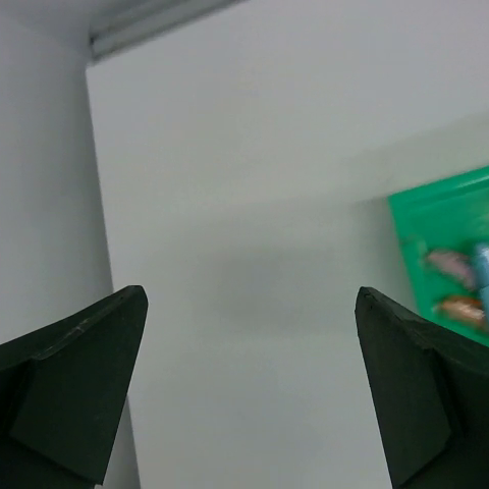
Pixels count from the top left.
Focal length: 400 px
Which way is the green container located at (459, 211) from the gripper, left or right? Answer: In the photo, the green container is found to the right of the gripper.
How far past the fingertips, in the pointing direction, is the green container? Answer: Looking down the gripper's axis, the fingertips are behind the green container by 156 millimetres.
